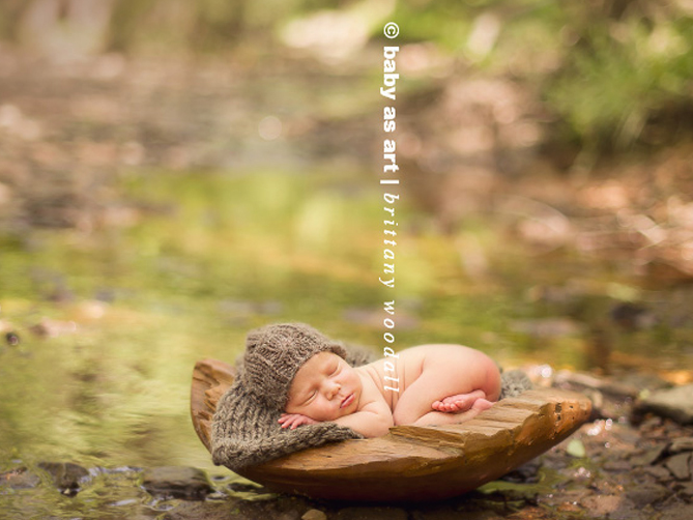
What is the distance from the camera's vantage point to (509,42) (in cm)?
871

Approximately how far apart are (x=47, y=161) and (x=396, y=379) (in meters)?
5.58

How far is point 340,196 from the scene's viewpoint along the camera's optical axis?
6.93m

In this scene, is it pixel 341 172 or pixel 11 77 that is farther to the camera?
pixel 11 77

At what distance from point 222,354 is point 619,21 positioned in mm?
5505

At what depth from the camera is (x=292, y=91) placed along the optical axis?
39.1 feet

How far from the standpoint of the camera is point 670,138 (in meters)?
6.77

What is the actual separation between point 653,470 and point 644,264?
106 inches

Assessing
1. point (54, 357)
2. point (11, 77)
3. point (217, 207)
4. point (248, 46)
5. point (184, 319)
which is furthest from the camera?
point (248, 46)

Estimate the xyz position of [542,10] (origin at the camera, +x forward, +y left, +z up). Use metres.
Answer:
(8.45, -1.85, 2.35)

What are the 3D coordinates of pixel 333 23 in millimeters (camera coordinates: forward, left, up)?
(17377, 261, 4581)

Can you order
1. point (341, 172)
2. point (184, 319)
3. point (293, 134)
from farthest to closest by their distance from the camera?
point (293, 134) > point (341, 172) > point (184, 319)

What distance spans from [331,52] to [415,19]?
75.1 inches

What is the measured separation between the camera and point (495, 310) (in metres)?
4.11

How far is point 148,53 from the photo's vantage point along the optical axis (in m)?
16.7

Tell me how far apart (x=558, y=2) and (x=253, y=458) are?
713 centimetres

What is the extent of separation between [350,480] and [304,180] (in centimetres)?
578

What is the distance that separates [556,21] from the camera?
811 cm

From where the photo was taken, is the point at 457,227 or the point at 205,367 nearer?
the point at 205,367

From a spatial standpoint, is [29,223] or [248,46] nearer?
[29,223]

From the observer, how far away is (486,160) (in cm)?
825

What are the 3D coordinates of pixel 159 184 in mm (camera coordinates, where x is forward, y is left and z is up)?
(6996, 1450, 582)

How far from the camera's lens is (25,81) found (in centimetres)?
1118
